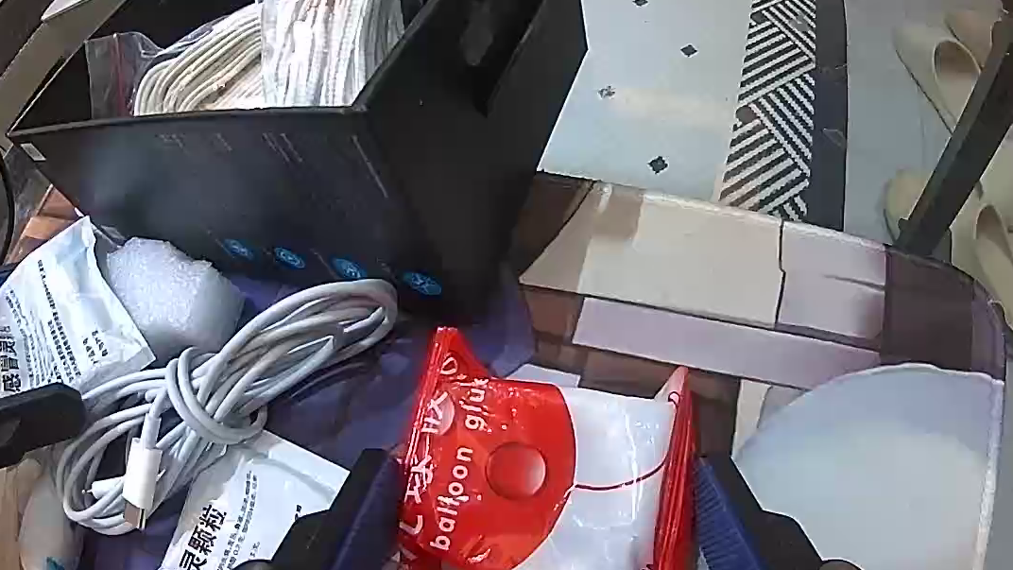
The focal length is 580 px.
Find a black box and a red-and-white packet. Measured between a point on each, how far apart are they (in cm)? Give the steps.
Black box: at (404, 186), depth ≈ 10.4 cm
Red-and-white packet: at (552, 493), depth ≈ 10.9 cm
Gap across the image ≈ 6.5 cm
Depth gap = 10.9 − 10.4 = 0.5 cm
Distance = √(gap across the image² + depth gap²) = √(6.5² + 0.5²) = 6.5 cm
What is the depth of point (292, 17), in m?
0.152
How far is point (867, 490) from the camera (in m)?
0.117
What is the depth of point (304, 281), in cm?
16.0
